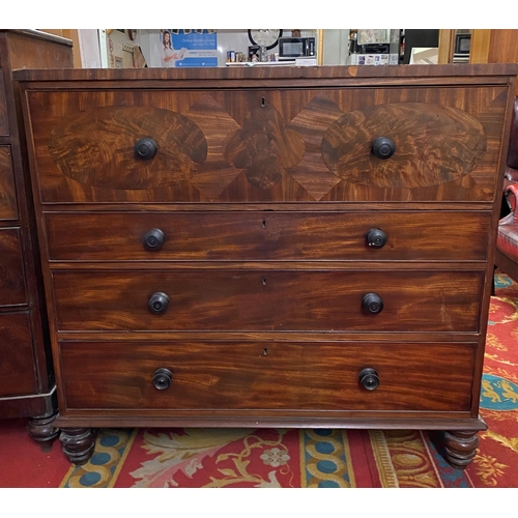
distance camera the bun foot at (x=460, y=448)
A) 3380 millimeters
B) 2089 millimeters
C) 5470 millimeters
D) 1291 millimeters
B
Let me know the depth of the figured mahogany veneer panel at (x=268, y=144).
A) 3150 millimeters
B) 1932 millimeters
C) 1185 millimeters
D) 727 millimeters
B
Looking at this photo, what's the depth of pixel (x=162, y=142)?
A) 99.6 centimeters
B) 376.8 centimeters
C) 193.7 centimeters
C
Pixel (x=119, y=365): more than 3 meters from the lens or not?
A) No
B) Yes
A
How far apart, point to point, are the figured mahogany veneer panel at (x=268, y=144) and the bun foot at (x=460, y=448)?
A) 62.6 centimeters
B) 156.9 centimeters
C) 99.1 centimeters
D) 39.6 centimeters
C
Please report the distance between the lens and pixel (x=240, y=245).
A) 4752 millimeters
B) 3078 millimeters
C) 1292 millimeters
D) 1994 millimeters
D
